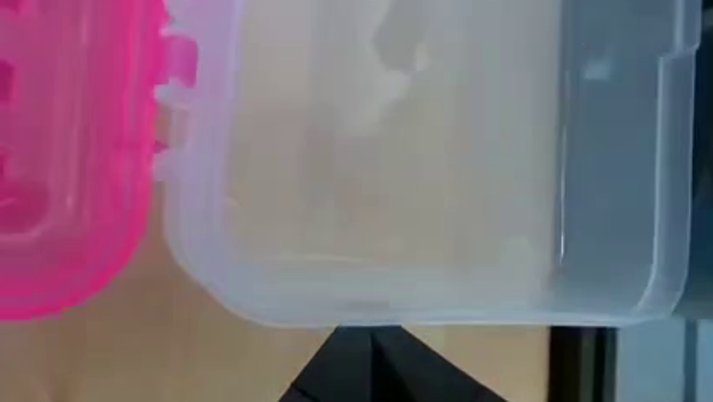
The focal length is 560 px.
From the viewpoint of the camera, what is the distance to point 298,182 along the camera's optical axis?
0.436 ft

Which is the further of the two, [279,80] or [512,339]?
[512,339]

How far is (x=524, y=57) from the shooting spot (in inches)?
7.02

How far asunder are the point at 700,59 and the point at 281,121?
0.407 feet

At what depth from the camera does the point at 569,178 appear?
0.609ft

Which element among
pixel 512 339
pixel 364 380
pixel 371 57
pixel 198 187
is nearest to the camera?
pixel 364 380

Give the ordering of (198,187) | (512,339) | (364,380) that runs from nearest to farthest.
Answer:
(364,380) → (198,187) → (512,339)

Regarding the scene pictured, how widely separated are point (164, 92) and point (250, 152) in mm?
23

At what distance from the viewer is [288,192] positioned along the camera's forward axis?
13.1cm

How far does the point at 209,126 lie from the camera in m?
0.121

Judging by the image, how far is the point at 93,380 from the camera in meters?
0.104

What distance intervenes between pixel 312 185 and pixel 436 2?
0.065 metres

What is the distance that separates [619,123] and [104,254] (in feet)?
0.508

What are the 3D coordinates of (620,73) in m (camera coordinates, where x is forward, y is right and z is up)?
(0.181, 0.081, 0.039)

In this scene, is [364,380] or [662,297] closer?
[364,380]

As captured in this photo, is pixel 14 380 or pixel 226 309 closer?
pixel 14 380

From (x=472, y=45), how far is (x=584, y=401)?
11.8 cm

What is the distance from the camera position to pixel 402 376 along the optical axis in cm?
7.7

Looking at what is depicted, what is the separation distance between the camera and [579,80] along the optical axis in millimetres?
186

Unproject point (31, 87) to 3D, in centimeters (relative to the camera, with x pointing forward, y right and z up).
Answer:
(10.0, -6.0, 2.1)

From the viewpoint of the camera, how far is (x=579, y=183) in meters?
0.185

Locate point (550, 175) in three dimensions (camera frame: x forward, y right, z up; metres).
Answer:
(0.183, 0.061, 0.008)

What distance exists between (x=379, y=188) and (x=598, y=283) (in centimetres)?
8.5
